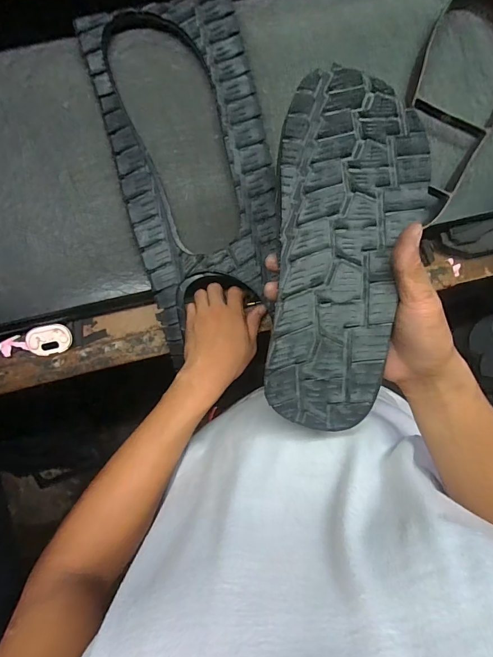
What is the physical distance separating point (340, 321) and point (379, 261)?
53 mm

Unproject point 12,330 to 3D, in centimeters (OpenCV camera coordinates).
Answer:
(-31.6, 0.3, 49.9)

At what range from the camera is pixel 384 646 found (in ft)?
0.536

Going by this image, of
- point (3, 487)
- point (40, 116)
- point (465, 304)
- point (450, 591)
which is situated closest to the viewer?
point (450, 591)

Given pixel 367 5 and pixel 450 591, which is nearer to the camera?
pixel 450 591

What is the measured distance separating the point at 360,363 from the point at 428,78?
1.375 ft

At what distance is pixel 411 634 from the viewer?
0.543ft

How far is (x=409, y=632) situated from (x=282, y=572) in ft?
0.232

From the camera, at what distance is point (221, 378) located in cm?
42.5

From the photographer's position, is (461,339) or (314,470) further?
(461,339)

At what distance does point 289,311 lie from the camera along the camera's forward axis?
0.294 meters

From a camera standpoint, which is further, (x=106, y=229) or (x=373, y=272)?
(x=106, y=229)

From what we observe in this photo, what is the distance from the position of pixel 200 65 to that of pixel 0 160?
0.273m

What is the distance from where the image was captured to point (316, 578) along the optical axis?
0.207m

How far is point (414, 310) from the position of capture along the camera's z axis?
0.872 feet

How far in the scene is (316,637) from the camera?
176 millimetres

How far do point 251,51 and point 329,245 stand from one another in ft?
1.105

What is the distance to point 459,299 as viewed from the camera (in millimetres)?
1051

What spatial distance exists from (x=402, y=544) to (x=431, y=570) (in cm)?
2.0

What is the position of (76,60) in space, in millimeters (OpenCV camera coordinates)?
(-205, -323, 451)

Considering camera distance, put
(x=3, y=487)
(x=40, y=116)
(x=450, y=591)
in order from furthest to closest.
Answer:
1. (x=3, y=487)
2. (x=40, y=116)
3. (x=450, y=591)

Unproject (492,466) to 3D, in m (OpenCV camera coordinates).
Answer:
(0.218, 0.123, 0.327)

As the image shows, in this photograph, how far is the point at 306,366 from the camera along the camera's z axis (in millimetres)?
296
